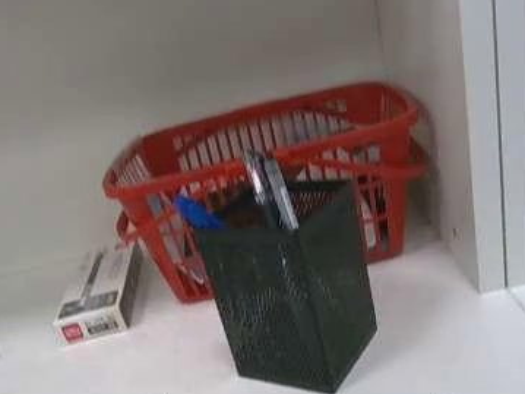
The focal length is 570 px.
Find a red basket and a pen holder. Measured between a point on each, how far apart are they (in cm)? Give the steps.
Red basket: pixel (313, 120), depth ~ 55.0 cm
Pen holder: pixel (294, 300), depth ~ 31.2 cm
Gap in the image plane ~ 16.7 cm
Depth gap = 55.0 - 31.2 = 23.8 cm
Distance = sqrt(gap in the image plane**2 + depth gap**2) = sqrt(16.7**2 + 23.8**2) = 29.1 cm
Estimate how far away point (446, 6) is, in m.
0.327
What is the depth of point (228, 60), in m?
0.530
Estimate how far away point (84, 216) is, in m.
0.596
